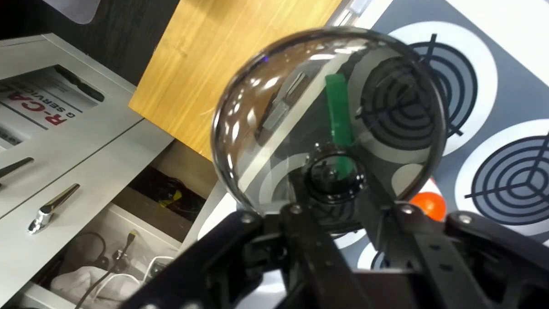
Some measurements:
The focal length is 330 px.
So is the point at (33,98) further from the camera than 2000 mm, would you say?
nope
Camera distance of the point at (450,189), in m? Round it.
around 0.31 m
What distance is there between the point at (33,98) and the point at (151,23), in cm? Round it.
around 43 cm
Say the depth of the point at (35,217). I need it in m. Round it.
around 0.63 m
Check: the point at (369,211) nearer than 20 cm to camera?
yep
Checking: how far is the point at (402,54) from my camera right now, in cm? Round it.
around 15 cm
